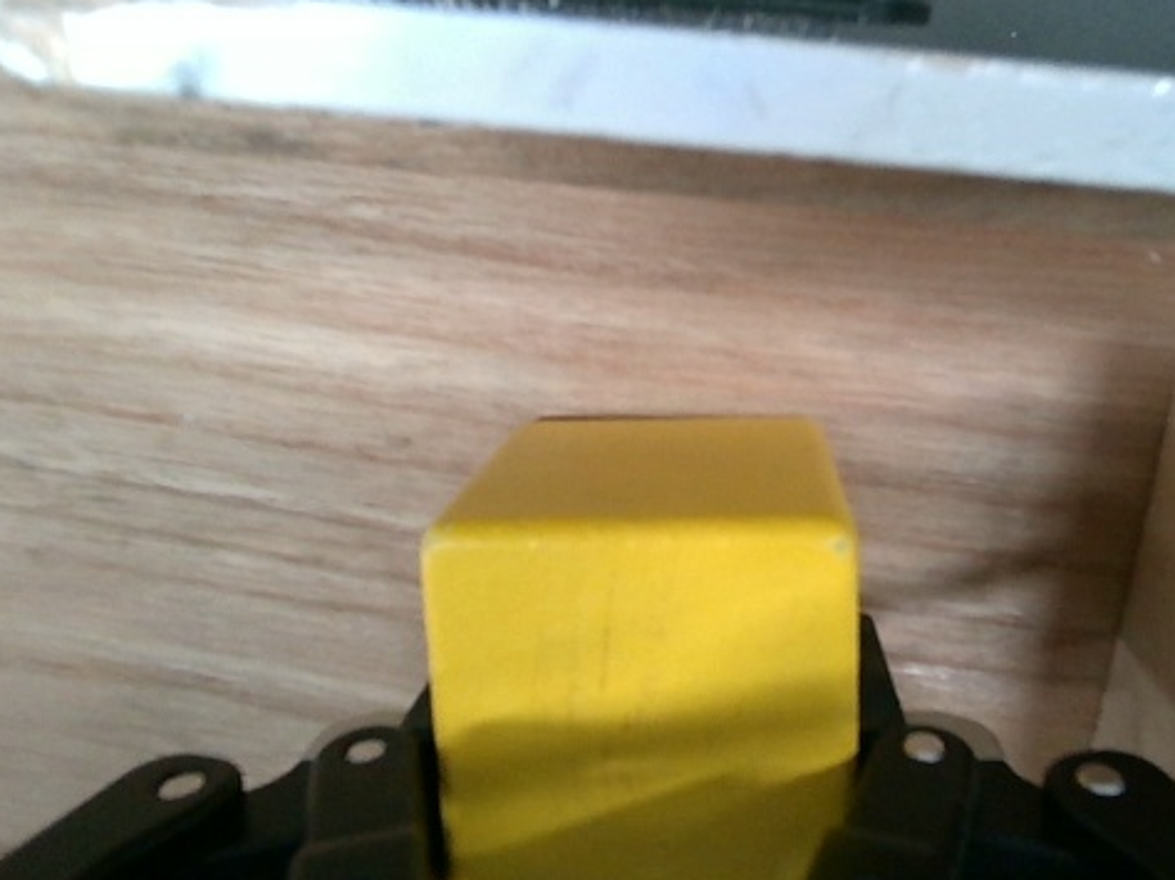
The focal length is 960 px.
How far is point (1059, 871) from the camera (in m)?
0.101
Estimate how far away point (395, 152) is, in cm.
15.4
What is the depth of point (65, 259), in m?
0.160
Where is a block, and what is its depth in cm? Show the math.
Pixel: (643, 581)
Edge pixels: (430, 665), (856, 665)
Apparent span = 856 - 430 = 426 px
Actual span: about 5.1 cm
Distance = focal length * actual span / apparent span = 960 * 5.1 / 426 = 11.5 cm
